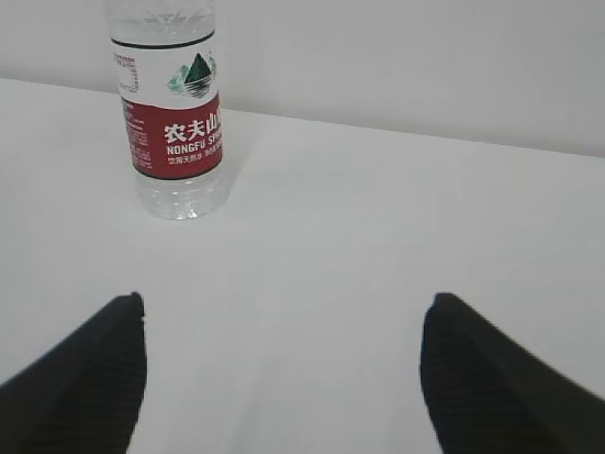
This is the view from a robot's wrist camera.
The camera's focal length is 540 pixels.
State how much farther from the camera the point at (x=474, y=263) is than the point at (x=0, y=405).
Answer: 26.8 cm.
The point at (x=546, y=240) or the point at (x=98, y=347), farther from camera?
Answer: The point at (x=546, y=240).
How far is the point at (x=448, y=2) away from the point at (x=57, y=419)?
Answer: 43.4 cm.
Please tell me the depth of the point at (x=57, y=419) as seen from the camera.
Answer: 7.7 cm.
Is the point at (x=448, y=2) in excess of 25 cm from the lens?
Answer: Yes.
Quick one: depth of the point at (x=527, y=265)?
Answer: 34.3 cm.
